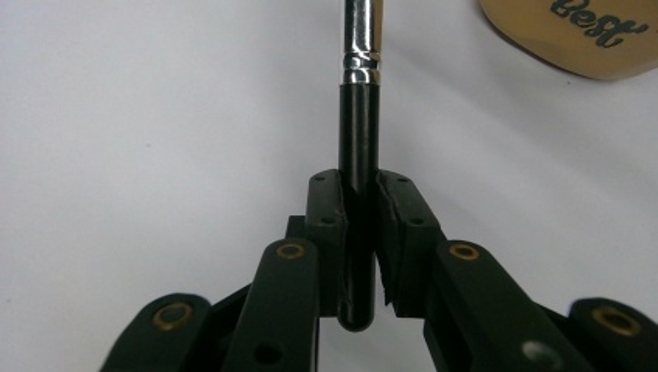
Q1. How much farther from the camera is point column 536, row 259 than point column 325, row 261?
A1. by 6.5 centimetres

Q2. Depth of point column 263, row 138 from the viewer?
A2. That's 14.1 centimetres.

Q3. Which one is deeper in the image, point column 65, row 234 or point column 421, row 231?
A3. It would be point column 65, row 234.

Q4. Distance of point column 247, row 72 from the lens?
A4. Maybe 14.5 centimetres.

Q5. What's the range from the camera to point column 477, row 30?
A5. I'd say 14.7 centimetres.

